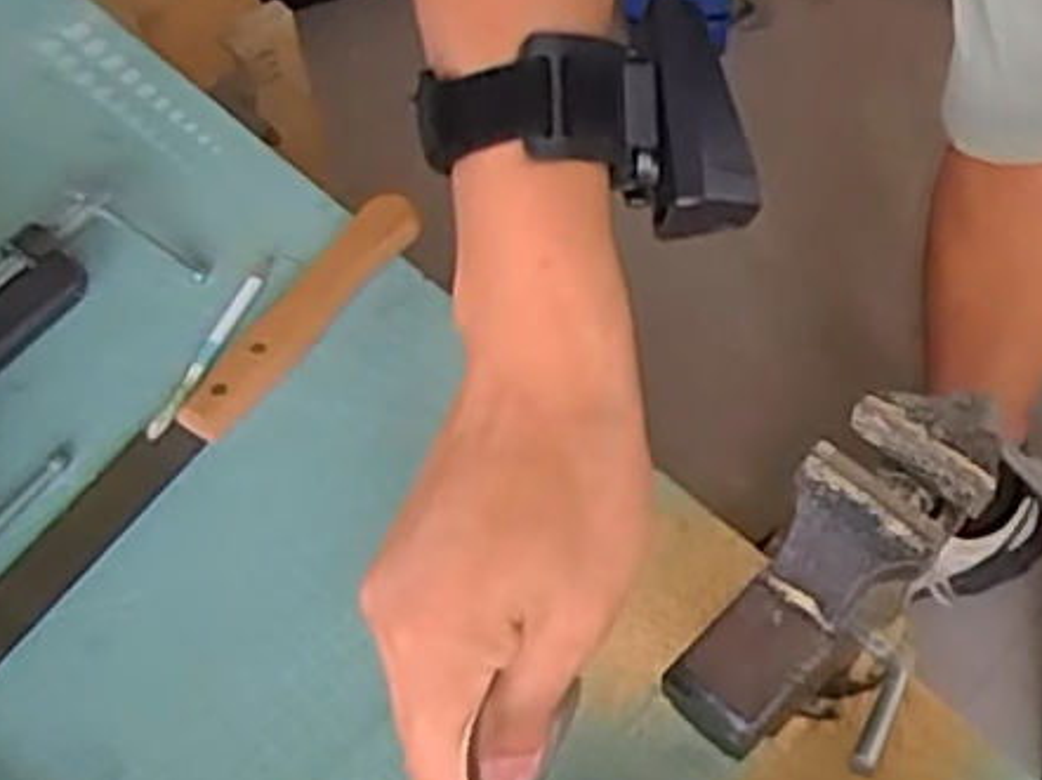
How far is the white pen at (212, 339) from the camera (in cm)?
60.0
